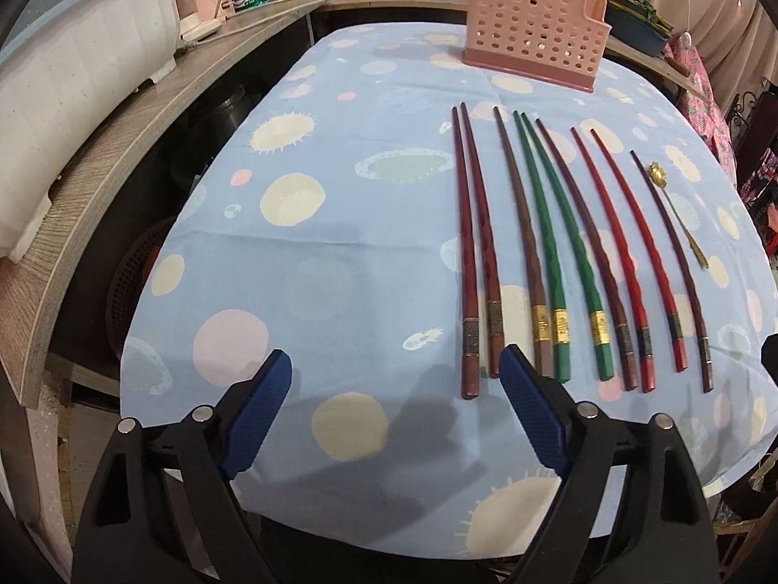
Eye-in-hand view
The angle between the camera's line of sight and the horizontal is 64 degrees.
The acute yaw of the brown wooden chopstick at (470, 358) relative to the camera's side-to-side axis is 86 degrees.
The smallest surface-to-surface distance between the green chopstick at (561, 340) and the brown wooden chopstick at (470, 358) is 3.7 cm.
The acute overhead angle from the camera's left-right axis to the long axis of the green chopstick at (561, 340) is 89 degrees.
